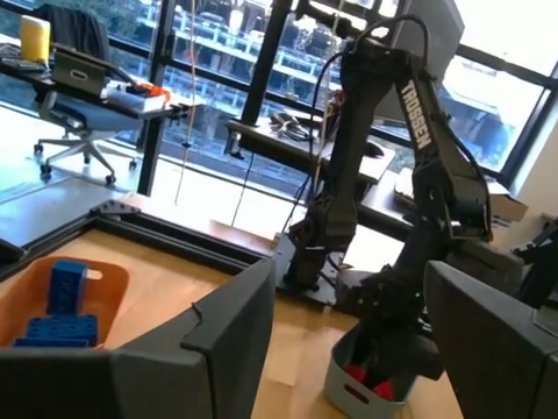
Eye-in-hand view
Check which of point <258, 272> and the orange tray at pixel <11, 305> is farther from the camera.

the orange tray at pixel <11, 305>

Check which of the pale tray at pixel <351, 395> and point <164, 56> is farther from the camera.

point <164, 56>

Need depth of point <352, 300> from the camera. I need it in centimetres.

42.2 centimetres

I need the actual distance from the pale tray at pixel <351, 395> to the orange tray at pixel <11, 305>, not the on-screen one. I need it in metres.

0.379 metres

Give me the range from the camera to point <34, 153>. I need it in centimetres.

307.8 centimetres

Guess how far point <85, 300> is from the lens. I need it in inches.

19.3 inches

